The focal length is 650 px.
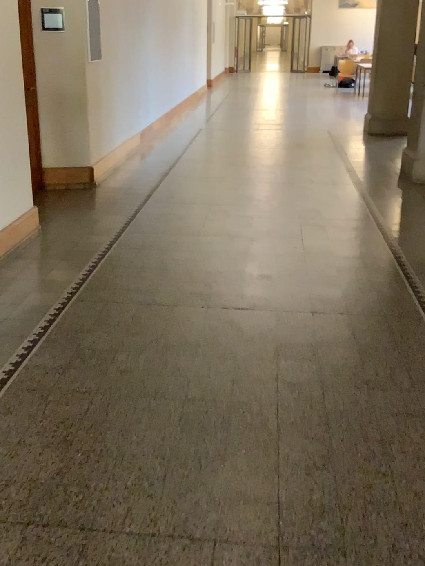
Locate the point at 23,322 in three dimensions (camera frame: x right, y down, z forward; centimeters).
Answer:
(-103, 22, 355)

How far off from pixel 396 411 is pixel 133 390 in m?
1.13

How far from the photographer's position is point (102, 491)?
2312 millimetres

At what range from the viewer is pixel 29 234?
489 cm

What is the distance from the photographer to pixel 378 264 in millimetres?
4410

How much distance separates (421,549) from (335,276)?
90.3 inches

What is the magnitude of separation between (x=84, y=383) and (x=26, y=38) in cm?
299

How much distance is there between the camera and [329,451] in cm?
255

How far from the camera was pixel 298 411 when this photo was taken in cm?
280

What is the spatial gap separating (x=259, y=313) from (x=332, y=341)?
49 centimetres

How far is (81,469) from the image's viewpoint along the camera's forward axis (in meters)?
2.42

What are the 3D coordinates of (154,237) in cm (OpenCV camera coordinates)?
(-44, -35, 494)

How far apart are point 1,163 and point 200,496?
9.67 ft

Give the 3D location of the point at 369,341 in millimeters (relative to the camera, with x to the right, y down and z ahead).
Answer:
(802, 295, 3414)

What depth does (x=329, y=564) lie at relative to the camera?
2030 mm

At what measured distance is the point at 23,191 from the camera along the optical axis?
190 inches

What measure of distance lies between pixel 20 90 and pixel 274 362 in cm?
291

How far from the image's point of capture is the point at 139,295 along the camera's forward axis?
3.95 m
